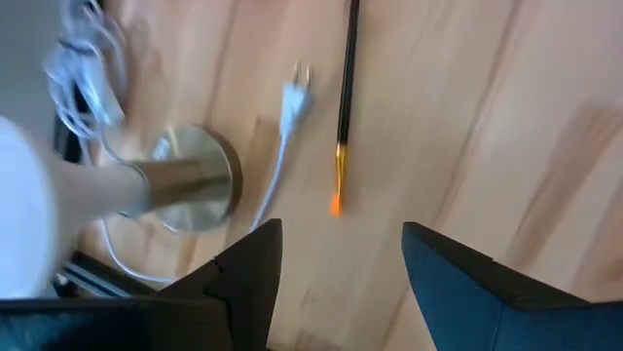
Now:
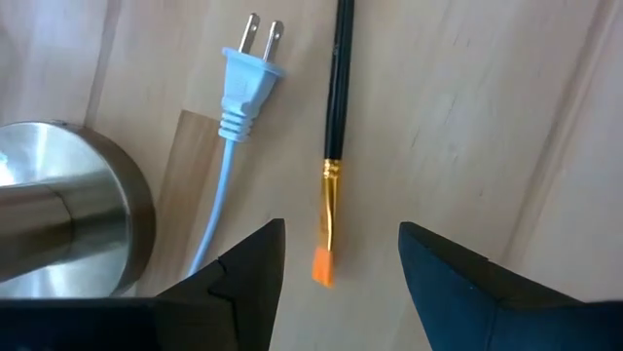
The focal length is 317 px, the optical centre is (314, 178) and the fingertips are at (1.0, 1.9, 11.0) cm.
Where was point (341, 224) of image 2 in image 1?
[346, 182]
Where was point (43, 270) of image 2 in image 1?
[183, 206]
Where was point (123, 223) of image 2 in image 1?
[227, 182]
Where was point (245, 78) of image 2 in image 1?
[294, 100]
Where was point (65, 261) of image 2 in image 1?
[195, 202]
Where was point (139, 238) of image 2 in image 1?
[234, 190]
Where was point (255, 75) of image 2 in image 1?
[300, 99]
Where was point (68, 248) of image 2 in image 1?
[197, 194]
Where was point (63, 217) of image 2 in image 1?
[196, 177]
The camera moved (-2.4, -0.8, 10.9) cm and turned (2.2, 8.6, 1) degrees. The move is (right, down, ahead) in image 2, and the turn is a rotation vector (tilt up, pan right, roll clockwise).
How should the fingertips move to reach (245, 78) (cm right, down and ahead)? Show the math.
Same point in image 1: (294, 100)
Lens distortion: small
With the camera's turn undone = (294, 100) rotated by (-2.2, -8.6, -1) degrees = (245, 112)
Disparity in y = 112 − 78 = 34 px
Pixels from centre = 112 − 178 = -66 px
Depth = (focal length × move down − pixels from centre × move ahead) / disparity = (317 × (-0.8) − (-66) × 10.9) / 34 = (-253.6 − (-719.4)) / 34 = 465.8 / 34 = 13.7 cm
Right of the camera = (x − centre x) × depth / focal length = (245 − 314) × 13.7 / 317 = -3.0 cm
Down from the camera = (y − centre y) × depth / focal length = (78 − 178) × 13.7 / 317 = -4.3 cm
Offset = (right, down, depth) − fingertips = (-3.0, -4.3, 13.7) − (1.0, 1.9, 11.0) = (-4.0, -6.2, 2.7) cm
Between the fingers? no
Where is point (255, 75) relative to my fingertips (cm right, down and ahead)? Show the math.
Same point in image 1: (300, 99)
Lens distortion: small
With the camera's turn undone = (300, 99) rotated by (-2.2, -8.6, -1) degrees = (251, 111)
Disparity in y = 111 − 75 = 36 px
Pixels from centre = 111 − 178 = -67 px
Depth = (focal length × move down − pixels from centre × move ahead) / disparity = (317 × (-0.8) − (-67) × 10.9) / 36 = (-253.6 − (-730.3)) / 36 = 476.7 / 36 = 13.2 cm
Right of the camera = (x − centre x) × depth / focal length = (255 − 314) × 13.2 / 317 = -2.5 cm
Down from the camera = (y − centre y) × depth / focal length = (75 − 178) × 13.2 / 317 = -4.3 cm
Offset = (right, down, depth) − fingertips = (-2.5, -4.3, 13.2) − (1.0, 1.9, 11.0) = (-3.5, -6.2, 2.2) cm
Between the fingers? no
